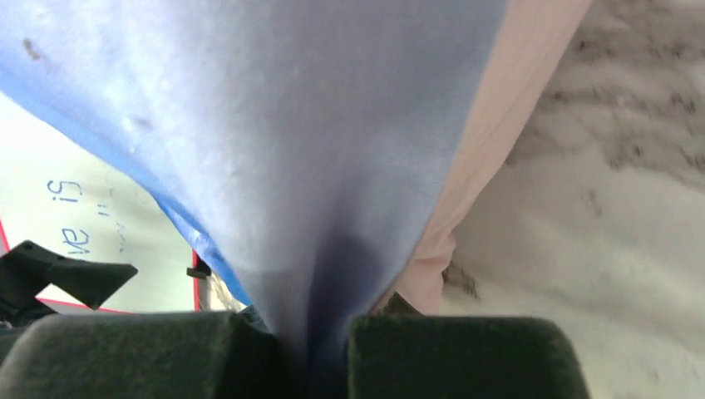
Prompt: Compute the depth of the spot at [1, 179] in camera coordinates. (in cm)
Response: Roughly 49 cm.

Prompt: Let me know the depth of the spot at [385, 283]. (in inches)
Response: 4 in or so.

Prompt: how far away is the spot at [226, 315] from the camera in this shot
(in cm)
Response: Maybe 3 cm.

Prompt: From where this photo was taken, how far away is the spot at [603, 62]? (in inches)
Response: It's about 6 in away.

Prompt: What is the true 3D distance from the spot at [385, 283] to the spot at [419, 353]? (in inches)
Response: About 2 in, straight-line.

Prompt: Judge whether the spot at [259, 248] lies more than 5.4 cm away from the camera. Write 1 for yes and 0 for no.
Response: 1

